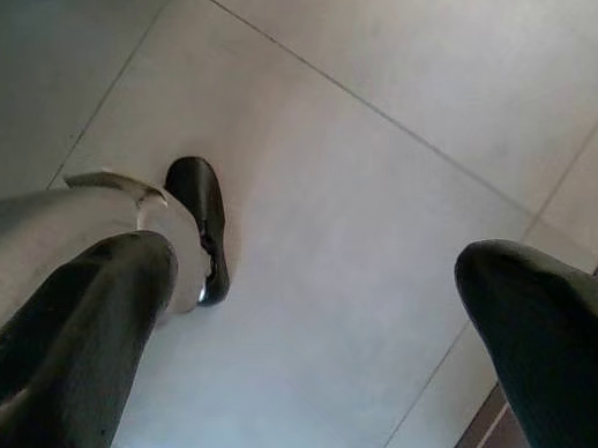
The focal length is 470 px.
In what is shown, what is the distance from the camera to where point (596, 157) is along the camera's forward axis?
2.080 ft

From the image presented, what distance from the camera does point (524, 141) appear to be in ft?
2.052

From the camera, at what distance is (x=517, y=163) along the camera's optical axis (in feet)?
2.063

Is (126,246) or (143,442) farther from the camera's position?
(143,442)

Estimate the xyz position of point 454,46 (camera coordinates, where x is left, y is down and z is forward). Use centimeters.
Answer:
(-20.2, -23.1, 60.3)

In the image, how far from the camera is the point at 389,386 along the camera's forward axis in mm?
660

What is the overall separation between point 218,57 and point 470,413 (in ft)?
1.950

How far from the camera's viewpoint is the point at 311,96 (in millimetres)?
599

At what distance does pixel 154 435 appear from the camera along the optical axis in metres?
0.651

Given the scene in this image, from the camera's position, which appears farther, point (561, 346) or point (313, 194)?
point (313, 194)

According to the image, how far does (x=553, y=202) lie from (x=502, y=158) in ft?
0.303

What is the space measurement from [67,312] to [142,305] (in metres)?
0.024

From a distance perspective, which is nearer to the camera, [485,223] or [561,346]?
[561,346]

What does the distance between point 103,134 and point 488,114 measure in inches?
19.95

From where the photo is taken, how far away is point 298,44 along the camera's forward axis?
58.9 cm

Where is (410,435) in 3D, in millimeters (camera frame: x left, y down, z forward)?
(-156, 297, 672)

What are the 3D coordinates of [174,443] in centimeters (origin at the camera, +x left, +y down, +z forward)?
(17.3, 30.5, 65.0)

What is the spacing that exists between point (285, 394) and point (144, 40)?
50.7cm

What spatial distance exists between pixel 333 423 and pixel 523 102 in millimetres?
507

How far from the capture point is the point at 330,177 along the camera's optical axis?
61.4cm

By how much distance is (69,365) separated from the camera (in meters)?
0.060
